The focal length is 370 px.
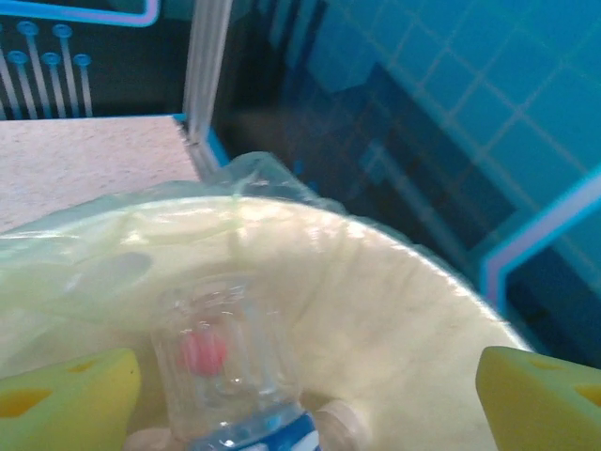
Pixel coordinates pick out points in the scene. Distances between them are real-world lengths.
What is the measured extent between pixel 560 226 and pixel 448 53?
14.0cm

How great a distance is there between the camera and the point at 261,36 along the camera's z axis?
463mm

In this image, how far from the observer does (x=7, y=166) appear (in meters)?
0.470

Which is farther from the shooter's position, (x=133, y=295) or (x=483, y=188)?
(x=483, y=188)

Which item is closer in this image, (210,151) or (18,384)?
(18,384)

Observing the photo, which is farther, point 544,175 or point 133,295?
point 544,175

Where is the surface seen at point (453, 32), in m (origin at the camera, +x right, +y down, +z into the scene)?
(0.105, -0.137, 0.254)

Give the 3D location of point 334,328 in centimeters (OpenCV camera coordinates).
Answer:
(2.0, 6.1, 22.6)

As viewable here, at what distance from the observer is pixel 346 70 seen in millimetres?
349

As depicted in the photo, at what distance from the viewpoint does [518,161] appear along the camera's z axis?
9.25 inches

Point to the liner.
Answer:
[236,179]

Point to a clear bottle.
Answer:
(229, 366)

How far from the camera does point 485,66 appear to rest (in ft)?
0.789

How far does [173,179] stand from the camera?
54.6cm

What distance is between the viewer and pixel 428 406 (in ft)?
0.691

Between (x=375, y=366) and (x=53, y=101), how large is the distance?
0.581 meters

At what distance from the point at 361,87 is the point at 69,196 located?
1.283ft

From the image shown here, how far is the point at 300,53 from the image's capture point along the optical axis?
0.404 meters
